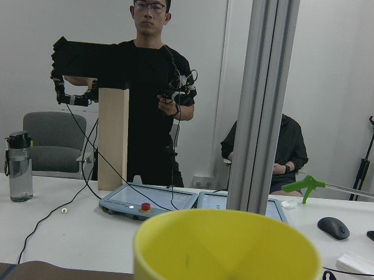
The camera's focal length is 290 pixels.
Q: Please report the distance between the lens and point (225, 48).
A) 2.3 metres
B) 0.4 metres
C) 1.2 metres
D) 0.7 metres
A: A
Q: Please report the distance between the lens and point (210, 102).
A) 2.4 metres
B) 1.2 metres
A: A
Q: Please report the distance between the lens and point (29, 119).
A) 0.6 metres
B) 1.2 metres
C) 2.1 metres
D) 0.4 metres
A: C
Q: Please report the distance between the lens and point (369, 114).
A) 2.4 metres
B) 1.4 metres
C) 0.9 metres
D) 3.9 metres
A: A
Q: Please report the distance between the lens and point (317, 57).
A) 3.3 metres
B) 2.3 metres
A: B
Q: Please report the distance between the lens and point (82, 51).
A) 1.0 metres
B) 0.6 metres
A: A
